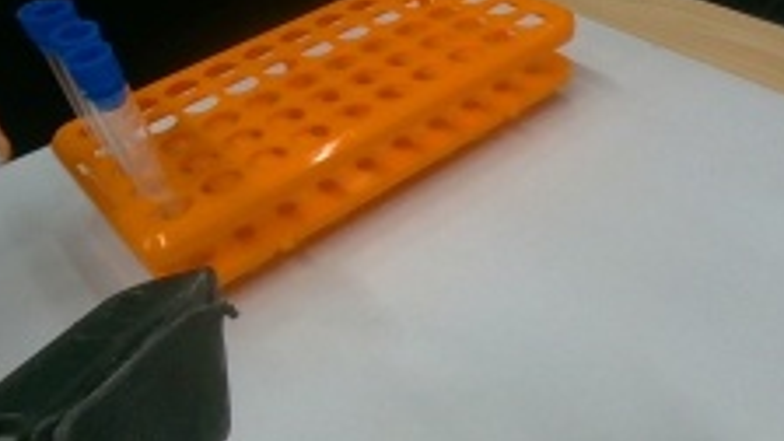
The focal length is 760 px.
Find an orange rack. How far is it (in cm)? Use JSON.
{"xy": [306, 120], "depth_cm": 34.7}
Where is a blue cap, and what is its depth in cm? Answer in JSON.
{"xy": [43, 12], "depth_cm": 28.4}
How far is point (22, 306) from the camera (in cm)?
34.9
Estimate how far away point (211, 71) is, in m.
0.393
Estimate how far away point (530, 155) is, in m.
0.387
